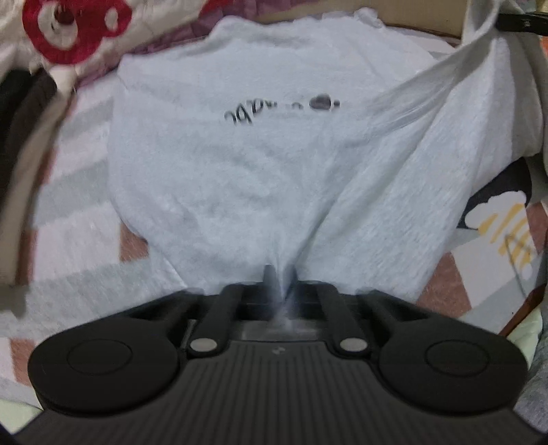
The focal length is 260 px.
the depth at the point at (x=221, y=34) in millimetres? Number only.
320
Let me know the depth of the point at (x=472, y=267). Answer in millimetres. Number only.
182
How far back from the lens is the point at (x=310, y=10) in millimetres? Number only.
354
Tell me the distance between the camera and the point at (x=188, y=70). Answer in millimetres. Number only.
312
